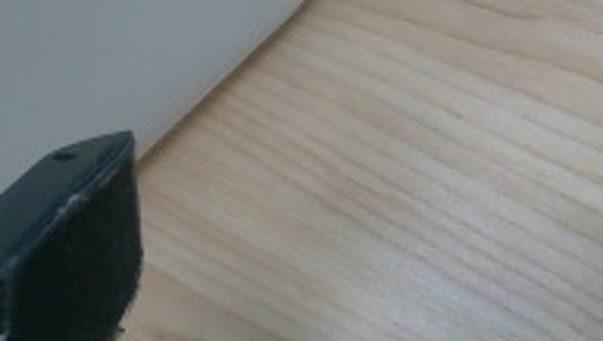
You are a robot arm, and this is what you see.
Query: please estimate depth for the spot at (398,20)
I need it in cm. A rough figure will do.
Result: 20
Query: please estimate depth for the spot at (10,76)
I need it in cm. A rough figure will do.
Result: 14
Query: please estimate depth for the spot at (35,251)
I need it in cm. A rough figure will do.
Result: 7
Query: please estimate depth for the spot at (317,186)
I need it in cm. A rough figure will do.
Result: 17
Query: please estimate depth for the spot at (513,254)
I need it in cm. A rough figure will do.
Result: 14
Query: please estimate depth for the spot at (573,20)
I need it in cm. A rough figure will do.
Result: 18
